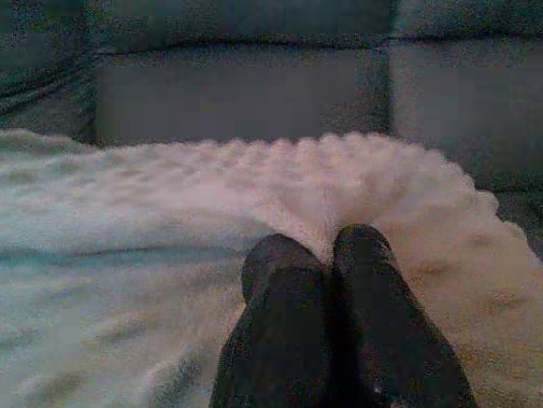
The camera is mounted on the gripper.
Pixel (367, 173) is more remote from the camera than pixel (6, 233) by 0.024 m.
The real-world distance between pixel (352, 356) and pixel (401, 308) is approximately 0.011 m.
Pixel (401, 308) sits 0.065 m from the camera.
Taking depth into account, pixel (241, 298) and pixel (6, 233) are 0.067 m apart.
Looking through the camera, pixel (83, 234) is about 0.115 m away.
